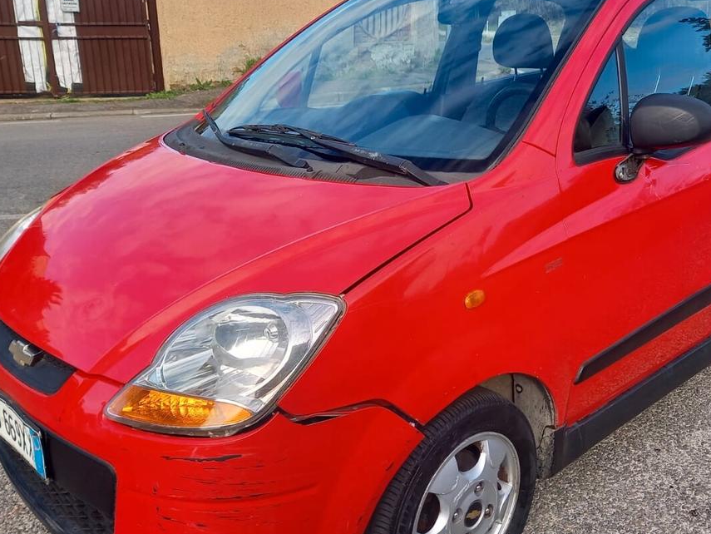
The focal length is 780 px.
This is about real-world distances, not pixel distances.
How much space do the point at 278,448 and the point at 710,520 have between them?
5.17 ft

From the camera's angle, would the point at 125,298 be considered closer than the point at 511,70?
Yes

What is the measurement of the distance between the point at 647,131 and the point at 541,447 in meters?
0.98

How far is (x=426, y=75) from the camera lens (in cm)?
260

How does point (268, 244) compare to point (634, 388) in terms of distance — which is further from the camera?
point (634, 388)

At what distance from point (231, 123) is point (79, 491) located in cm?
139

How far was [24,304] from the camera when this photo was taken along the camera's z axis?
208 cm

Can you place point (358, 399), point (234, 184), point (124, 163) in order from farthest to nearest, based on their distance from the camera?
1. point (124, 163)
2. point (234, 184)
3. point (358, 399)

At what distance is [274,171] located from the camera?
88.7 inches

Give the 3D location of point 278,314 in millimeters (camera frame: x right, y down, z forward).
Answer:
(-163, 103, 1702)

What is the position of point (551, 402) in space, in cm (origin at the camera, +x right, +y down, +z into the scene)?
(56, 39, 221)

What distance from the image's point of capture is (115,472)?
1729 mm

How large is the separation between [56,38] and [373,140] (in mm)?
12697

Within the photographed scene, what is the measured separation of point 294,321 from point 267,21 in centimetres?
1416

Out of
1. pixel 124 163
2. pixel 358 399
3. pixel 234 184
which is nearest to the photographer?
pixel 358 399

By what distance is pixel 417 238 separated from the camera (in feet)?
6.02

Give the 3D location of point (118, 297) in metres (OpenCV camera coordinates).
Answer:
(-0.55, 0.07, 1.87)

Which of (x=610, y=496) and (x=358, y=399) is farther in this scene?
(x=610, y=496)

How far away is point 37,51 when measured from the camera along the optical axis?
13.5m

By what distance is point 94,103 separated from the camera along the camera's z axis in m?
13.3

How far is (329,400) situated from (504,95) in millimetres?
1130

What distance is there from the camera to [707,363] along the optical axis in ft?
9.34

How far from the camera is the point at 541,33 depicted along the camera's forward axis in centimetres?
240
